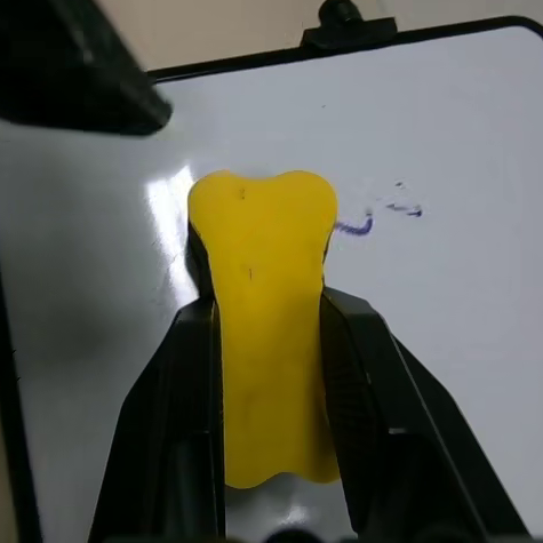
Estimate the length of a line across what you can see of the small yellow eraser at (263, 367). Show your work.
True span ≈ 6.5 cm
Edges: (262, 179), (264, 480)
Span in pixels = √((264 - 262)² + (480 - 179)²) = 301 px
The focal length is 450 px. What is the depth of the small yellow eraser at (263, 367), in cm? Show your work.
Depth = focal length × true span / span in pixels = 450 × 6.5 / 301 = 9.7 cm
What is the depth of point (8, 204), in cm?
11.3
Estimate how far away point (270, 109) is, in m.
0.134
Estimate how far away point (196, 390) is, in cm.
6.7
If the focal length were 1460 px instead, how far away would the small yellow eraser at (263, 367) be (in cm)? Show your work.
Depth = focal length × true span / span in pixels = 1460 × 6.5 / 301 = 31.5 cm
